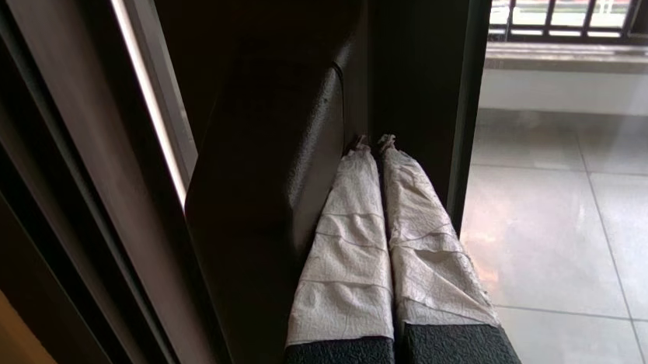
Give me the difference in range between the spot at pixel (489,231) and the spot at pixel (629,358), the first being farther. Answer: 0.34 m.
Let me know the depth of the spot at pixel (492,205). Answer: 1.74 m.
What's the z-distance of the spot at pixel (571,229) from the camera? Answer: 1.64 m.
Tell me the distance between the spot at pixel (564,196) and the spot at pixel (646,216). Answer: 0.26 m.
For this image, determine the depth of the spot at pixel (633,307). Answer: 1.42 m.
